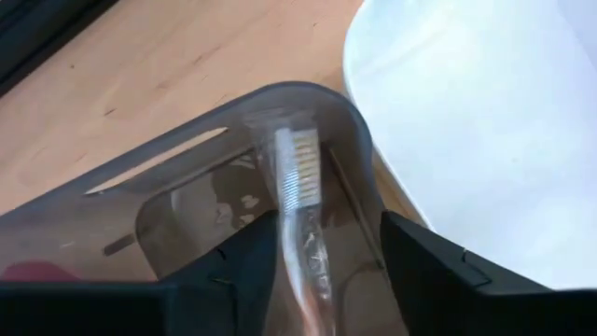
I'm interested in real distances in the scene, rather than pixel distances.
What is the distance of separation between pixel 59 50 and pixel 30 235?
0.11m

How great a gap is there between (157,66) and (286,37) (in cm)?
7.3

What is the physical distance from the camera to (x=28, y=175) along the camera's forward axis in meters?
0.17

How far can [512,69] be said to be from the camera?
159mm

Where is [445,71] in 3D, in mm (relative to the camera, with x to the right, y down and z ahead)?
(77, -53, 160)

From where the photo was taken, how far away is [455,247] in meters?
0.08

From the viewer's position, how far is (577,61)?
6.26 inches

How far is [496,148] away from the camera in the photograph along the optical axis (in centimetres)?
16.5

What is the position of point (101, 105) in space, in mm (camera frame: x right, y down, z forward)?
(-111, -36, 167)

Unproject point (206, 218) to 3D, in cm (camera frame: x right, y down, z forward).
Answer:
(-5.4, 2.7, 17.3)

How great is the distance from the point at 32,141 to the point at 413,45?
8.57 inches

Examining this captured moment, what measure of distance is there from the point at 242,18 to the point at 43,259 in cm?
18.1

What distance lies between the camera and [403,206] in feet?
0.56

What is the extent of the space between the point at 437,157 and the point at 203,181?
0.13 m

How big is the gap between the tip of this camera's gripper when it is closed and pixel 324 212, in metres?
0.06

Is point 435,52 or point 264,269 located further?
point 435,52

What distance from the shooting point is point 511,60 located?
0.520ft

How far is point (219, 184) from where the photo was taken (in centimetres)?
17.1

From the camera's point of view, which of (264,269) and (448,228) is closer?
(264,269)

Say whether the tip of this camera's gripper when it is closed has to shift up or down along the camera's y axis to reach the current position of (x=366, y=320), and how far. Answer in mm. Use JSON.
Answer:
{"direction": "down", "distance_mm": 70}

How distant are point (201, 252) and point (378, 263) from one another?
0.338ft

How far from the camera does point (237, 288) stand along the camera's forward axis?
0.06 metres

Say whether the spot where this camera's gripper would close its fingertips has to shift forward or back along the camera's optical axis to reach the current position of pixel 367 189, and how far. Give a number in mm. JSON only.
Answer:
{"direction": "forward", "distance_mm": 57}

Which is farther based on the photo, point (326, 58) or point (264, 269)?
point (326, 58)

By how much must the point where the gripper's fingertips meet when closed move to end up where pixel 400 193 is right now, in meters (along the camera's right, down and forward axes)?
(0.045, -0.007, 0.057)
